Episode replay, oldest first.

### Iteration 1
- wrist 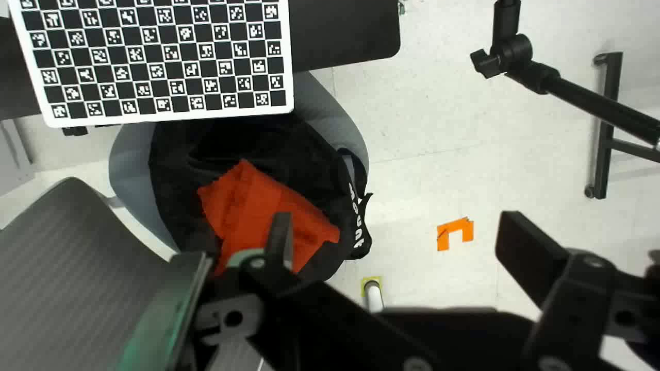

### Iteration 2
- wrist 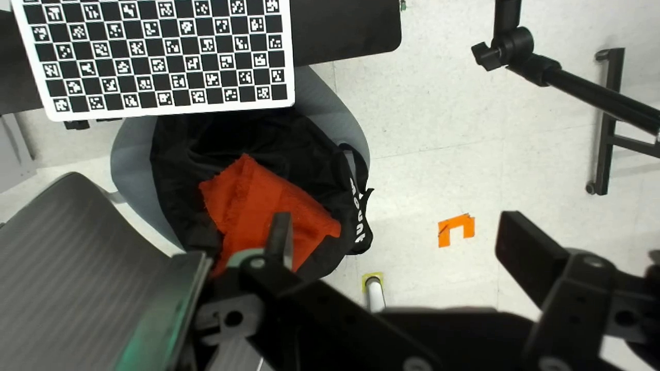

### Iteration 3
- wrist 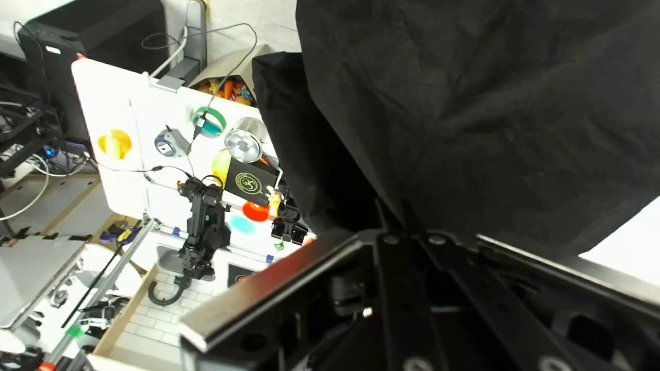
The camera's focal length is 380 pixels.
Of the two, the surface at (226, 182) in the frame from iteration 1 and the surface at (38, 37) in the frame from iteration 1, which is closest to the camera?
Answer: The surface at (38, 37) in the frame from iteration 1
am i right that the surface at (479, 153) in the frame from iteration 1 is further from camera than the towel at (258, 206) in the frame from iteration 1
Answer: Yes
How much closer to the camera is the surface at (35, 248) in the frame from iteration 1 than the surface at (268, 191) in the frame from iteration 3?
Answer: 48.3 cm
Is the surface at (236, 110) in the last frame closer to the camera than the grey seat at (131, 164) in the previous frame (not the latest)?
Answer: No
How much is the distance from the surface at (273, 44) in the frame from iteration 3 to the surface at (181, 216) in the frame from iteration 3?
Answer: 72.8 cm
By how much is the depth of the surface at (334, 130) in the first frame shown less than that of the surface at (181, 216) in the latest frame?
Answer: 46.3 cm
